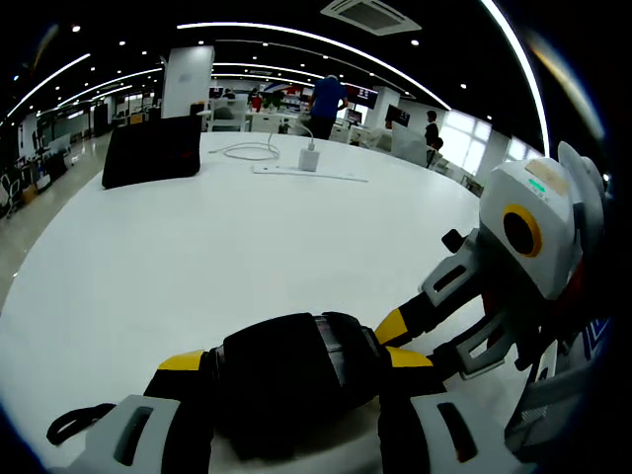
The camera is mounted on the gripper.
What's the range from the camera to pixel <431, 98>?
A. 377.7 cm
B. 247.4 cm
A
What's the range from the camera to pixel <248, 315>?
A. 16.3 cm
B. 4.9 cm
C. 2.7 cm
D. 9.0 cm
A
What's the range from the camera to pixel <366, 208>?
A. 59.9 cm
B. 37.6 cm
B
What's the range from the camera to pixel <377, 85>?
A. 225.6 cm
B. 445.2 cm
B
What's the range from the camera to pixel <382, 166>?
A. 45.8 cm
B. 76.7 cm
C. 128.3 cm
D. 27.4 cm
B
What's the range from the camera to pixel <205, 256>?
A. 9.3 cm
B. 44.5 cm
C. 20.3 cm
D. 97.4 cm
C
